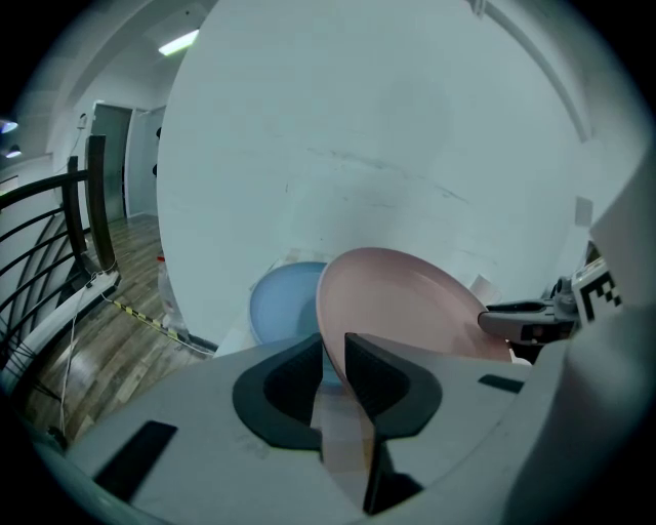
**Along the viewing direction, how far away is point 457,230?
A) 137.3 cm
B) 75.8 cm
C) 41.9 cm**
C

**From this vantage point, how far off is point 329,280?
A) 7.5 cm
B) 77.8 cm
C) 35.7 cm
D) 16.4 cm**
D

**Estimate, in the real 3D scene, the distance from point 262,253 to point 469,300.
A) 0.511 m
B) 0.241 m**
A

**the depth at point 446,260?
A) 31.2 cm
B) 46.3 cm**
B

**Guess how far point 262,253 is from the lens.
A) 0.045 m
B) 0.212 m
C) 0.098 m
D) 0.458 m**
D

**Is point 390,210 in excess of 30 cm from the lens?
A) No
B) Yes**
B

